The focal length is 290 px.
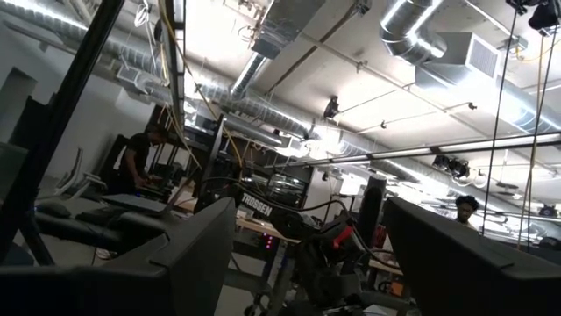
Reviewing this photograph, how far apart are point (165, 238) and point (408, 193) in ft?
20.32

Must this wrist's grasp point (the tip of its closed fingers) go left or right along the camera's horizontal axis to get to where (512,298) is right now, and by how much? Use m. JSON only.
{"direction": "right", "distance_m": 0.033}

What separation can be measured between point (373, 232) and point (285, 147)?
398.9cm

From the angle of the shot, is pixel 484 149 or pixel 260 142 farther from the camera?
pixel 260 142

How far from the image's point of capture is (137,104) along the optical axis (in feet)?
16.90

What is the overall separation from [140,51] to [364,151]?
3.96 meters

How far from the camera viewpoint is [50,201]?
1105 millimetres

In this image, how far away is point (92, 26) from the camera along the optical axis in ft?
2.16

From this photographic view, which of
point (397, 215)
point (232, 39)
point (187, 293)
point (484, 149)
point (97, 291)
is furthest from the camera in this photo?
point (232, 39)

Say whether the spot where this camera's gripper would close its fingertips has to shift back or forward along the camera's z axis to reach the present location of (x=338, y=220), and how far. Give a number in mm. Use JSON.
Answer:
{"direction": "forward", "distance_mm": 435}

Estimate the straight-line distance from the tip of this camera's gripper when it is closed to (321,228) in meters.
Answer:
0.46

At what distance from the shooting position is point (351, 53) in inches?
130.79

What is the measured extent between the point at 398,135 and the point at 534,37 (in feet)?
8.31

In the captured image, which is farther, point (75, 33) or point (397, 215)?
point (75, 33)

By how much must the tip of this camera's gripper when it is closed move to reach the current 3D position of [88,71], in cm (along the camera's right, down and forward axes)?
(-47.0, -22.7, 55.9)

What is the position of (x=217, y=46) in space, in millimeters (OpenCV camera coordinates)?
(-871, -1533, 3840)

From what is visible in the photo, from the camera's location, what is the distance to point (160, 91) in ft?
16.15

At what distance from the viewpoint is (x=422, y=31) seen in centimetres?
214.6

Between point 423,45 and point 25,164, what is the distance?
7.956 feet

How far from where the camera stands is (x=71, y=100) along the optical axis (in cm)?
65.7

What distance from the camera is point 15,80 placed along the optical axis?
455.5cm

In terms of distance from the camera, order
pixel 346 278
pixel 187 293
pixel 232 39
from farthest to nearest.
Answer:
pixel 232 39, pixel 346 278, pixel 187 293

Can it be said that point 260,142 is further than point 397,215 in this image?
Yes

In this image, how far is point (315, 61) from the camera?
12.108 feet

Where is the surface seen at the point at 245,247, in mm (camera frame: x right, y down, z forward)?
(-394, 938, 3082)

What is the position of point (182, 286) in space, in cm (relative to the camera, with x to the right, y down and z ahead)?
(-2.3, 2.9, 6.5)

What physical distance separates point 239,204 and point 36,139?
1.557 ft
